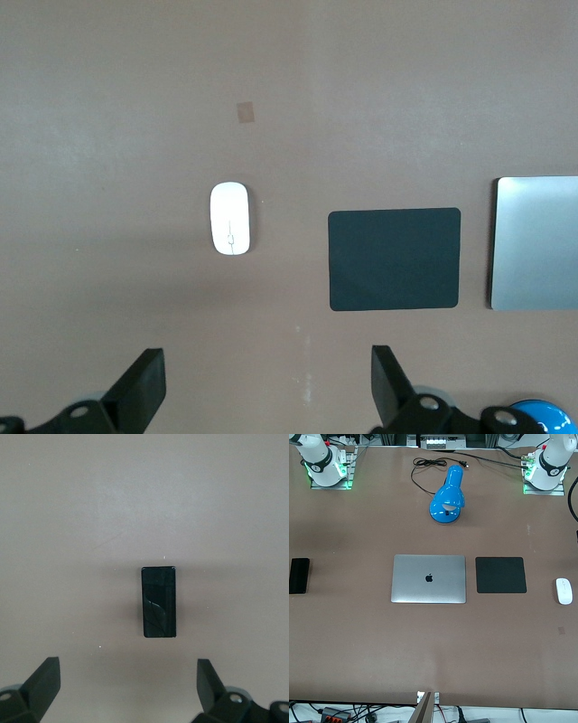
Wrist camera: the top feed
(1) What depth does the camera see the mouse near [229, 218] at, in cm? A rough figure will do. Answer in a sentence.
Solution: The mouse near [229, 218] sits 54 centimetres from the camera.
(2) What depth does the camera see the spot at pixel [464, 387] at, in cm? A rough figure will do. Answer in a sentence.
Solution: The spot at pixel [464, 387] sits 58 centimetres from the camera.
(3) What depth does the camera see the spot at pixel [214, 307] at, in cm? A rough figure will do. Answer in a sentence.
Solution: The spot at pixel [214, 307] sits 57 centimetres from the camera.
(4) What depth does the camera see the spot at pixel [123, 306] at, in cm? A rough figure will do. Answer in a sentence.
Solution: The spot at pixel [123, 306] sits 57 centimetres from the camera.
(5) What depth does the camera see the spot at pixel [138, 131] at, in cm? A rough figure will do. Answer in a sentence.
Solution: The spot at pixel [138, 131] sits 53 centimetres from the camera.
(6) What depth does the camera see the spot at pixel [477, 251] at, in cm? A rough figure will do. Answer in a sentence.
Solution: The spot at pixel [477, 251] sits 55 centimetres from the camera.
